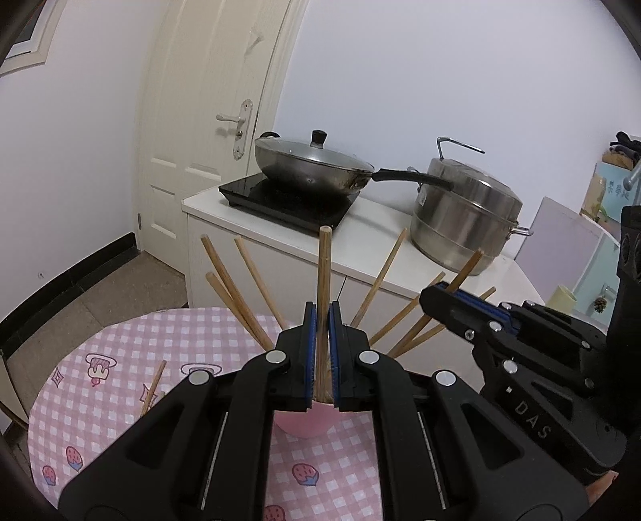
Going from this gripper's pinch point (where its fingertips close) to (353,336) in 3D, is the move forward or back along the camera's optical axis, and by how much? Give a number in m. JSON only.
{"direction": "back", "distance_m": 0.036}

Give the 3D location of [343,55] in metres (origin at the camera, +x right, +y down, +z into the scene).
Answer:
(0.073, -0.662, 0.670)

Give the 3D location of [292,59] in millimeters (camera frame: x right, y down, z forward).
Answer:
(-110, -687, 717)

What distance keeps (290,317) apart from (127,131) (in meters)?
1.43

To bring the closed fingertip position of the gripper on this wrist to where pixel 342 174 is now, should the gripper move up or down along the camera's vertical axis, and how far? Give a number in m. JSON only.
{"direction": "up", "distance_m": 0.188}

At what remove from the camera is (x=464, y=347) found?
17.15 inches

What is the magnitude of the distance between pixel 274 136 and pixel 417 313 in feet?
2.12

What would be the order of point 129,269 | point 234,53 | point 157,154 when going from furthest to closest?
point 129,269, point 157,154, point 234,53

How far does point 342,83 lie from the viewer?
71.9 cm

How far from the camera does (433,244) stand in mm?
545

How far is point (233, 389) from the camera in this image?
0.06 meters

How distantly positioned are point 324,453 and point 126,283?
147.7 cm

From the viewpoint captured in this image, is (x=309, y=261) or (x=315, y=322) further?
(x=309, y=261)

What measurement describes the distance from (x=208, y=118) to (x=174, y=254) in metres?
0.83

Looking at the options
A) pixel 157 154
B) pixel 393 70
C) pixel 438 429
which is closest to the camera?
pixel 438 429

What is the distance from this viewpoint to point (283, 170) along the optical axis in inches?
20.52

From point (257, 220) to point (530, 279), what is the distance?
910 millimetres

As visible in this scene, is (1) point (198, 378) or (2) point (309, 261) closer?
(1) point (198, 378)

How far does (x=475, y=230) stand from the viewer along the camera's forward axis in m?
0.47

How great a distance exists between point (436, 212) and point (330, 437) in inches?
19.44

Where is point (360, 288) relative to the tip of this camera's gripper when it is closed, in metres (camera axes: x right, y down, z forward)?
(0.070, 0.041, 0.321)

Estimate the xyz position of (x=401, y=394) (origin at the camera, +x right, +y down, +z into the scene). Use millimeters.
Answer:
(23, 42, 60)

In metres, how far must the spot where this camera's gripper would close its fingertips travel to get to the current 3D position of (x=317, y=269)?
0.33

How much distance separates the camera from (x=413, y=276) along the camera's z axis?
46.9 centimetres

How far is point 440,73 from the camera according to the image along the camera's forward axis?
0.61 meters

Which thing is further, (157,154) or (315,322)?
(157,154)

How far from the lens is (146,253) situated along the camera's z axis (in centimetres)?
139.7
